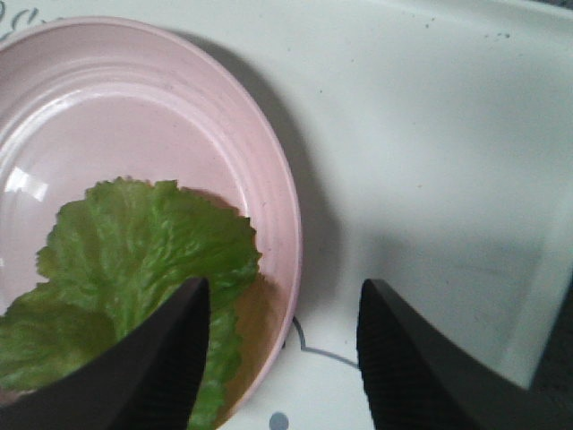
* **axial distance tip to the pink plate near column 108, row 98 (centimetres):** 13
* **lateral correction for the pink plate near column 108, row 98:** left
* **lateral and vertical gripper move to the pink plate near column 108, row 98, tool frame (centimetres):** 9 to the left / 4 up
